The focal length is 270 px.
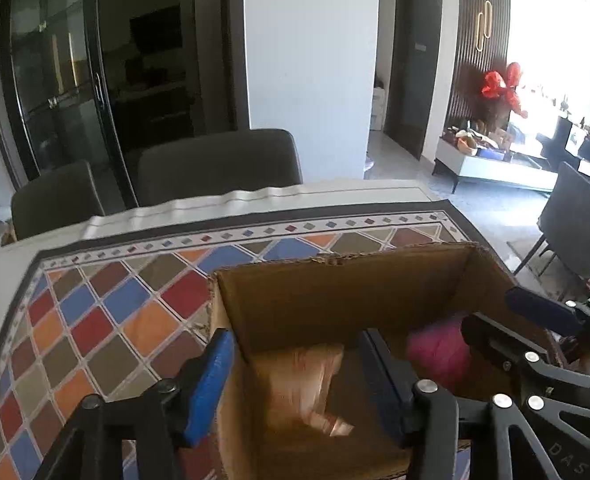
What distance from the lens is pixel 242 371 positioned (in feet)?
0.760

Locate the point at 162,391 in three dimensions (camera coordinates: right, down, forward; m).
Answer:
(-0.043, 0.048, 0.070)

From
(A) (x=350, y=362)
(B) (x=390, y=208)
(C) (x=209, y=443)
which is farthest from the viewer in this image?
(B) (x=390, y=208)

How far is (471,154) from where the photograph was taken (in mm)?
1803

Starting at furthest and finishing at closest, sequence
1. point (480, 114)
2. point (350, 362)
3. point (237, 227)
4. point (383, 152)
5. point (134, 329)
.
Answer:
point (383, 152) > point (480, 114) > point (237, 227) > point (134, 329) > point (350, 362)

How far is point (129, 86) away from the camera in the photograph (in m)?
2.467

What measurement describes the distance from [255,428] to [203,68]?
4.814 ft

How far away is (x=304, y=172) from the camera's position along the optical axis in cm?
140.1

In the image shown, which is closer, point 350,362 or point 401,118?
point 350,362

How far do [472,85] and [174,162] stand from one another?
100.84 inches

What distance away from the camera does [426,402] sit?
0.065m

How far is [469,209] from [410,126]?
1427mm

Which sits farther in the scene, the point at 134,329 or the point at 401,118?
the point at 401,118

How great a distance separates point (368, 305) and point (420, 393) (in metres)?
0.163

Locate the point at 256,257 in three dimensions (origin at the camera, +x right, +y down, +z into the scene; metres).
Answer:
(-0.058, 0.026, 0.413)

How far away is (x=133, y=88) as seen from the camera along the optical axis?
2.495 metres

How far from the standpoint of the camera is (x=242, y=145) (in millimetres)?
568

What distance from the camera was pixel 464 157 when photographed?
72.40 inches

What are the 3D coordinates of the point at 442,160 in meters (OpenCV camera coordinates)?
(1.330, -0.748, 2.144)

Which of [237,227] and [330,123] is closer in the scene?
[237,227]

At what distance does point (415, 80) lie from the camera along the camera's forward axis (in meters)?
2.512

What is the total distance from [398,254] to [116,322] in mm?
365

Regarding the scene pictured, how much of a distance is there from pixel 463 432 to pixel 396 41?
3.632 m
